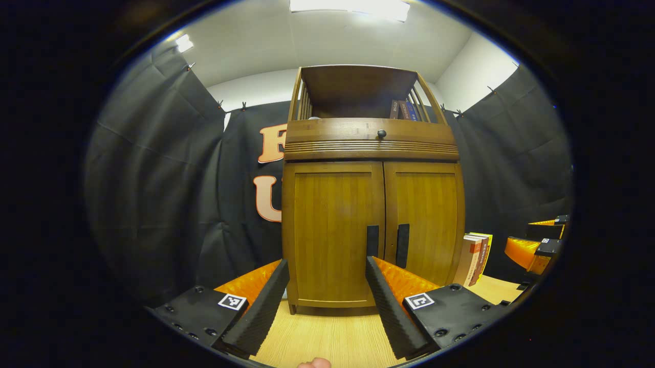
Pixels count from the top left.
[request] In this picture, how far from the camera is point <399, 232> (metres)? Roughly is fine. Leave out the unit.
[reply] 0.38
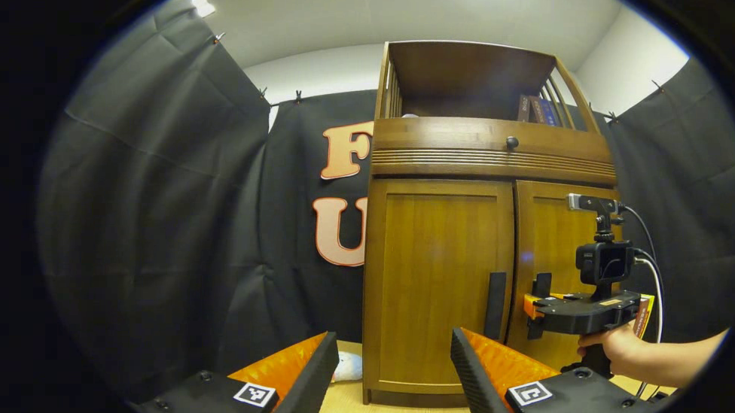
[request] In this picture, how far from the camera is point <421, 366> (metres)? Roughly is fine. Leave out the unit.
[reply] 0.38
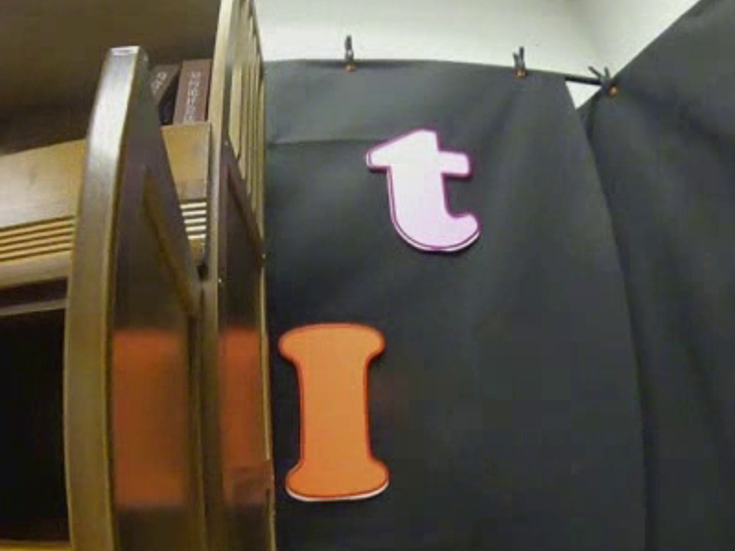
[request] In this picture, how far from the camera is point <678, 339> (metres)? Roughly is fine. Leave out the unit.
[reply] 0.94
